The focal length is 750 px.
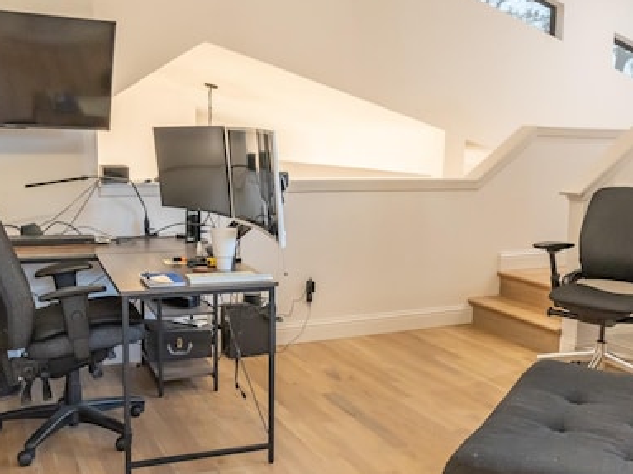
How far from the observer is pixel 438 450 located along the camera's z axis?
3.15 metres

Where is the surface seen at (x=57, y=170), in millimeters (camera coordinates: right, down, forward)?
(-1367, -348, 3956)

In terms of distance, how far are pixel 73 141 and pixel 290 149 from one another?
145 inches

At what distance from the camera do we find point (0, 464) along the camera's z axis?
297 cm

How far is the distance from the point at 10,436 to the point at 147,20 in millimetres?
2682

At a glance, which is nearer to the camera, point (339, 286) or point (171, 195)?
point (171, 195)

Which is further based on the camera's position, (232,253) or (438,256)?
(438,256)

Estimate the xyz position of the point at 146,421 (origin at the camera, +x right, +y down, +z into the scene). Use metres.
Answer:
(-0.78, 0.85, 3.43)

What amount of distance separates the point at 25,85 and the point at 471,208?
2.96 metres

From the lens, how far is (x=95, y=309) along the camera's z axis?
3323mm

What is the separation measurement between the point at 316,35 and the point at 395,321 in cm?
203

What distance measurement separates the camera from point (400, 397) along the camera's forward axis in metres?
3.76

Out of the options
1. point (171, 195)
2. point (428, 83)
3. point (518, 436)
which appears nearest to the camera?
point (518, 436)

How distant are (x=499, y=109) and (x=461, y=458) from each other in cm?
437

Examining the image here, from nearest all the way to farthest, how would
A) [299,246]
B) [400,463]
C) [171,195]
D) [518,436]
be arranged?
[518,436]
[400,463]
[171,195]
[299,246]

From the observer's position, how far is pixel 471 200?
5144mm

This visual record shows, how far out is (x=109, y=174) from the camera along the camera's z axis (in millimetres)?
4135

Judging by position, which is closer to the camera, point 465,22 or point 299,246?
point 299,246

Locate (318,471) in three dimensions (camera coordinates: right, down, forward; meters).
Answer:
(0.01, 0.92, 2.94)

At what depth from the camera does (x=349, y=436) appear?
327 centimetres

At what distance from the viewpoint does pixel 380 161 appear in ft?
22.6

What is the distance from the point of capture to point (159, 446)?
315 centimetres

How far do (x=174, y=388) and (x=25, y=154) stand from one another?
144 centimetres
